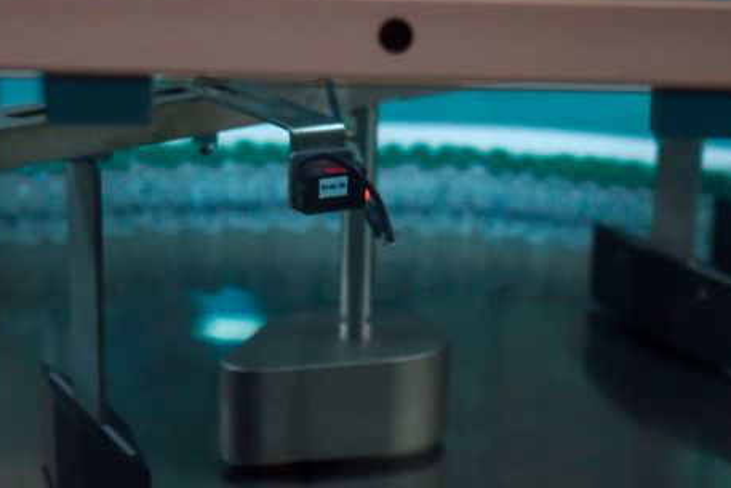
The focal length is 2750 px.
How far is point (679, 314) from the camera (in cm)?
240.8
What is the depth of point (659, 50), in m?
1.07
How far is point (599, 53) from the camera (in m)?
1.07
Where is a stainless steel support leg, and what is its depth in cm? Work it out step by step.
Pixel: (85, 288)
Edge pixels: (85, 159), (93, 418)
Size in pixels = sqrt((93 - 85)^2 + (418 - 159)^2) = 259 px
Real size ≈ 16.8 cm
Distance = focal length * real size / size in pixels = 2750 * 16.8 / 259 = 178.4 cm
